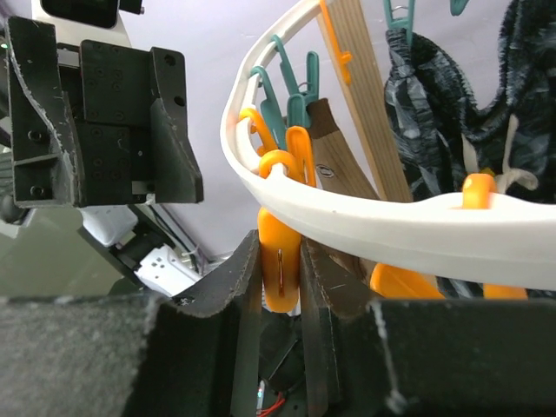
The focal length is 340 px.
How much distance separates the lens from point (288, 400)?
1.423 feet

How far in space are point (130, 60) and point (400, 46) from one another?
0.190m

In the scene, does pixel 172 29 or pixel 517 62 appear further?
pixel 172 29

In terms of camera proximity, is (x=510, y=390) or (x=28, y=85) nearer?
(x=510, y=390)

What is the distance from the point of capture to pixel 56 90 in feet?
0.583

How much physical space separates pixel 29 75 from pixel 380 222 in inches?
7.50

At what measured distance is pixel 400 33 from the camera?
0.239 m

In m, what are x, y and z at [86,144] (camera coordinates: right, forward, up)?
(-0.121, 0.203, 0.044)

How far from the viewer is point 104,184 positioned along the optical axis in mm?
208

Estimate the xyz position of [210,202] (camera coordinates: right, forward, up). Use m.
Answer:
(-0.154, 0.715, 0.028)

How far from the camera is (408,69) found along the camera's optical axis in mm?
247

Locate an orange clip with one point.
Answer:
[278, 280]

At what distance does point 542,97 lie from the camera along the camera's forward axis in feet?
0.868

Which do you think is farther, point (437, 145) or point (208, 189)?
point (208, 189)

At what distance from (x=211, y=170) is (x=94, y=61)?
18.01 inches

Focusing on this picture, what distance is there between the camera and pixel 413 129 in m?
0.267

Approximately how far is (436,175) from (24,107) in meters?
0.292

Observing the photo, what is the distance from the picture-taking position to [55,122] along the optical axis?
172 mm
